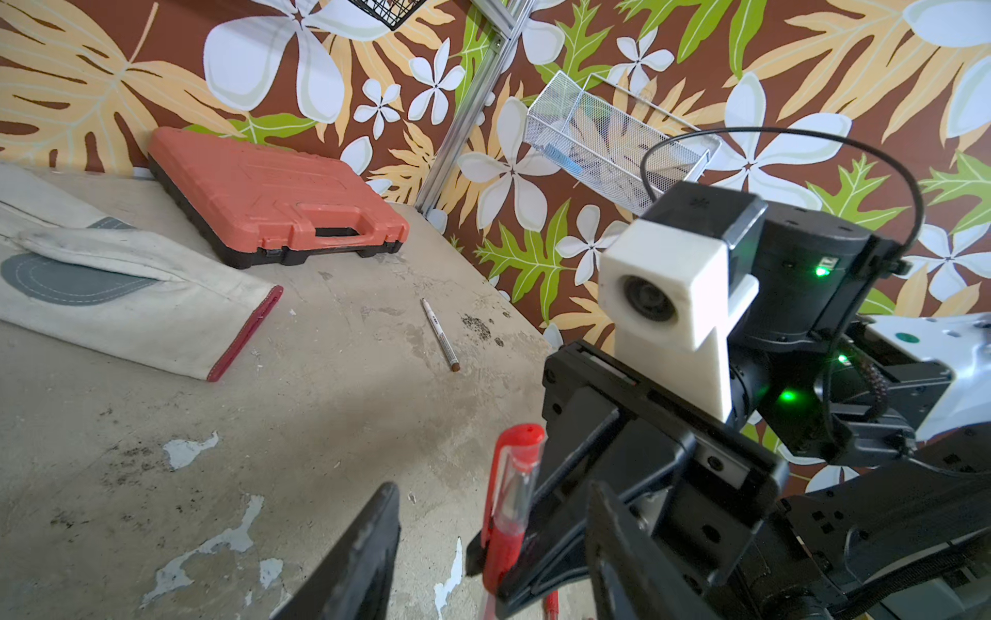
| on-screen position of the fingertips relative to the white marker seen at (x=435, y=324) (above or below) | below |
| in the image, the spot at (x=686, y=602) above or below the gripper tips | below |
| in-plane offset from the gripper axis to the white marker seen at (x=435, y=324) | left 8.3 cm, down 15.8 cm |
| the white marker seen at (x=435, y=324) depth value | 49.7 cm |
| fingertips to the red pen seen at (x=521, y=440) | 1.8 cm |
